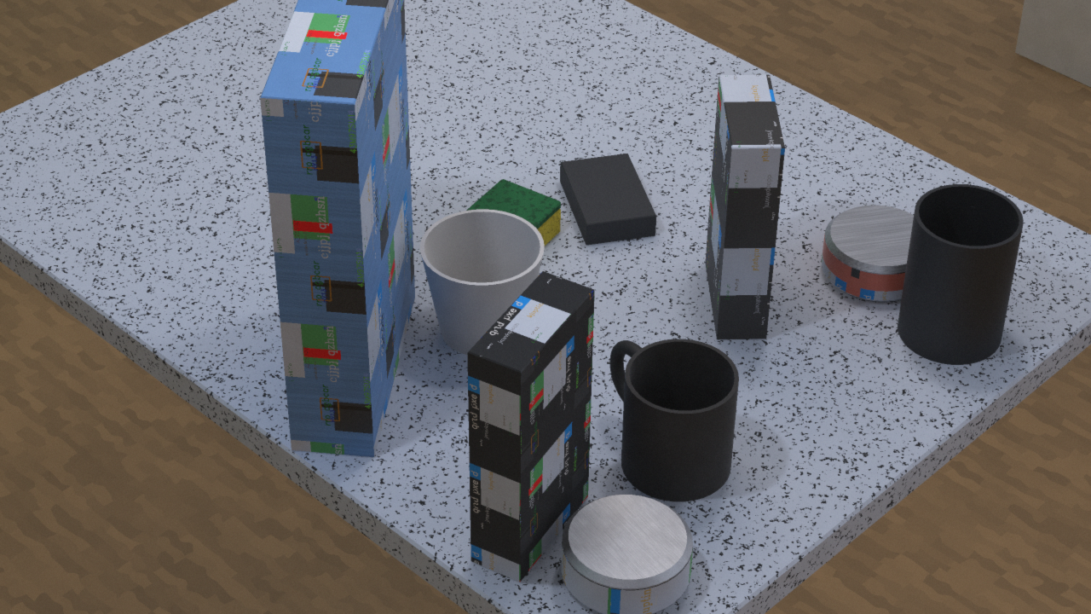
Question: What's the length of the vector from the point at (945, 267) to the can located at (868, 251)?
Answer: 0.1m

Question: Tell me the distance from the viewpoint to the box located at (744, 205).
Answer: 1.5m

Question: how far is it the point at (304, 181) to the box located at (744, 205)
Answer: 0.3m

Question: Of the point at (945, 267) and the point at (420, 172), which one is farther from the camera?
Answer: the point at (420, 172)

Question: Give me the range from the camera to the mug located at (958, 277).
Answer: 1.5m

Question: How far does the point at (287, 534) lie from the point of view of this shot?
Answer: 2.5m

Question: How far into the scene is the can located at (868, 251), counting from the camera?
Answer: 1.6m

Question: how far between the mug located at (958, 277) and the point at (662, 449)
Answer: 0.3m

